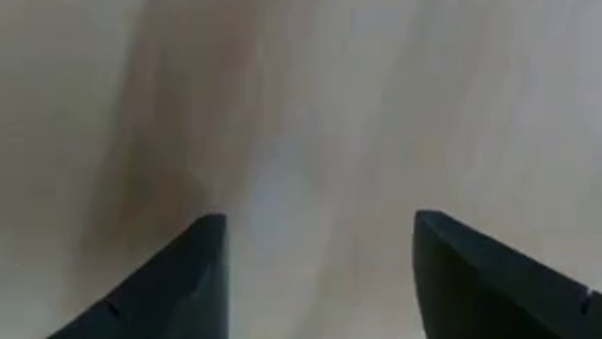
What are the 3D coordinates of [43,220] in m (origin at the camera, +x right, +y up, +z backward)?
(-0.039, -0.008, -0.099)

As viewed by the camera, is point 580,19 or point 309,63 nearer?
point 309,63

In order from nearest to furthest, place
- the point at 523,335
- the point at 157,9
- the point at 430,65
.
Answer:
1. the point at 523,335
2. the point at 157,9
3. the point at 430,65

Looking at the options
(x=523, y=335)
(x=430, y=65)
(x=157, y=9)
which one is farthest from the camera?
(x=430, y=65)

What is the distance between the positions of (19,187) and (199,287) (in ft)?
0.116

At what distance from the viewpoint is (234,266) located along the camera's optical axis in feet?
0.389

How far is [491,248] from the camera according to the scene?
92 mm

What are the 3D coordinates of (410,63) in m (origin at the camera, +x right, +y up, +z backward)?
(0.020, 0.020, -0.122)

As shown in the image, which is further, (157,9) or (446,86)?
(446,86)

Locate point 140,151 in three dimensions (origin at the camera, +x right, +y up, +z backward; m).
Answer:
(-0.025, 0.003, -0.102)

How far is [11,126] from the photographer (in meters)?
0.091

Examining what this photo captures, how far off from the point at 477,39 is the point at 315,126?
38 mm

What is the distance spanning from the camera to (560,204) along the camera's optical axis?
0.518 feet

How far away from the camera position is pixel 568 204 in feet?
0.522

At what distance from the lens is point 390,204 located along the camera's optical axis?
132 mm

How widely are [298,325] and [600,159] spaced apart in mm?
83

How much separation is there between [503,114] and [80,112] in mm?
86

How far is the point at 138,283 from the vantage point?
3.13 inches

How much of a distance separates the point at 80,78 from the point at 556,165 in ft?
0.355

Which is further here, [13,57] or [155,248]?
[155,248]

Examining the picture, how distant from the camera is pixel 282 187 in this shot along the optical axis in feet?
0.387

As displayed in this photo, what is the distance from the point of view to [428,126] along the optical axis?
0.130 metres
